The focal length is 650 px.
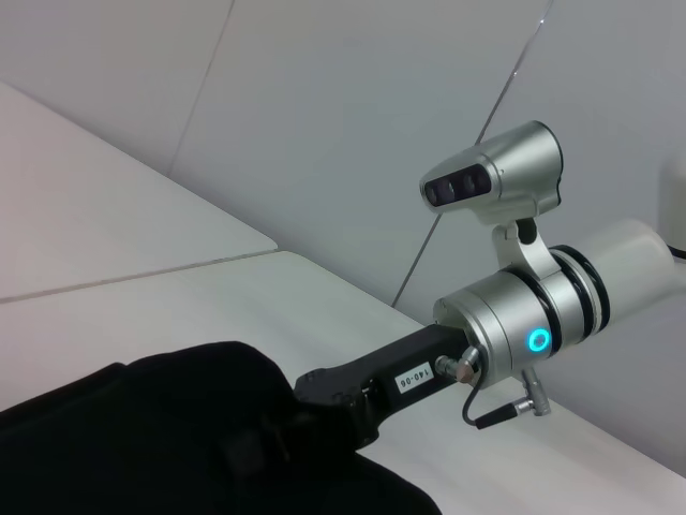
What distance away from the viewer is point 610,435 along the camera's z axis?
2.539 ft

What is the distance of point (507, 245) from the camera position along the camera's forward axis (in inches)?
17.47

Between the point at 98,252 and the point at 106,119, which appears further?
the point at 106,119

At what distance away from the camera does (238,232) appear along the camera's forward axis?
2.805ft

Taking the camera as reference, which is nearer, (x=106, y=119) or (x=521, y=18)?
(x=521, y=18)

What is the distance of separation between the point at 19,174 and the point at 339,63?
411 mm

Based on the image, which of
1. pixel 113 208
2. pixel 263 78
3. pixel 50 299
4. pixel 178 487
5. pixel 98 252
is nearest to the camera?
pixel 178 487

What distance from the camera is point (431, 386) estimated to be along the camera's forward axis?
1.332ft

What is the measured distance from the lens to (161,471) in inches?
13.90

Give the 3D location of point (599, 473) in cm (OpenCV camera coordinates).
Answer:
(26.0, 21.0, 65.1)

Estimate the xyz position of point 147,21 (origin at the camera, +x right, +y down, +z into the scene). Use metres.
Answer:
(-0.268, -0.341, 0.936)

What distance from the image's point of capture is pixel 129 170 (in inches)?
35.02

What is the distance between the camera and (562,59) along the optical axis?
77.5 centimetres

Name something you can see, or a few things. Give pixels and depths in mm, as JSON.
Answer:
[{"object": "shirt", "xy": [161, 439], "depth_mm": 371}]

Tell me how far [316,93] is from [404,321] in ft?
1.07

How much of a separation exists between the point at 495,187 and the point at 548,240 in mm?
435

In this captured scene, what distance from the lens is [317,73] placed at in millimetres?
871

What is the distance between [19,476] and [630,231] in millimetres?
395
